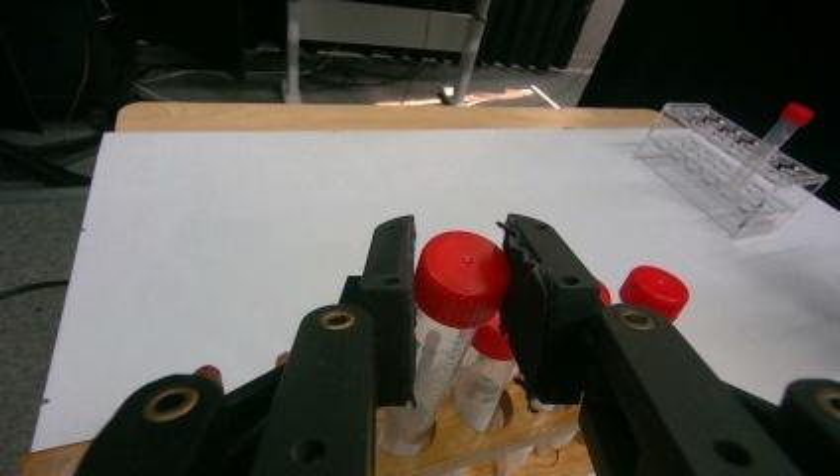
Tell me if the red cap seen at (462, 278) would slide into a 30 millimeters opening without touching the sides. Reply YES or NO.
YES
The red cap seen at (462, 278) — depth? I need it in mm. A rough figure will do. Leave out the unit.
88
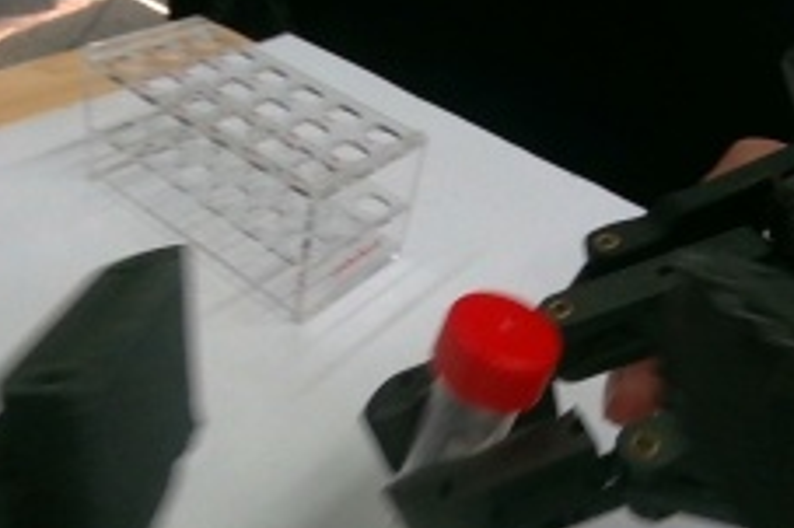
The red cap — depth? I need it in mm. A rough figure will do. Leave out the unit.
130
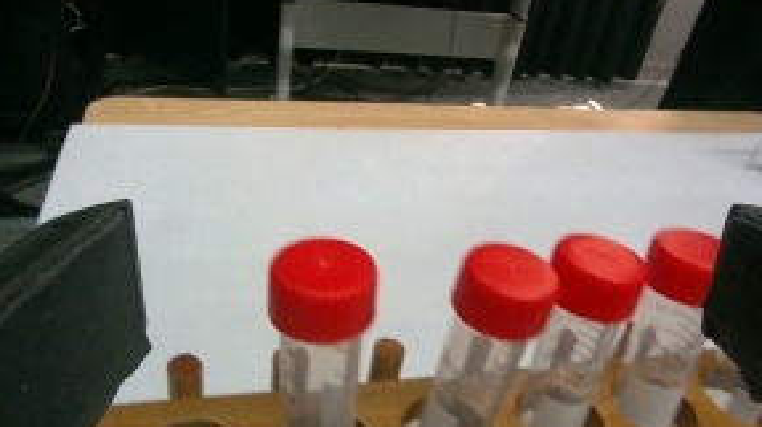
The red cap seen at (508, 285) — depth? I need it in mm. A rough figure will do. Leave out the unit.
109
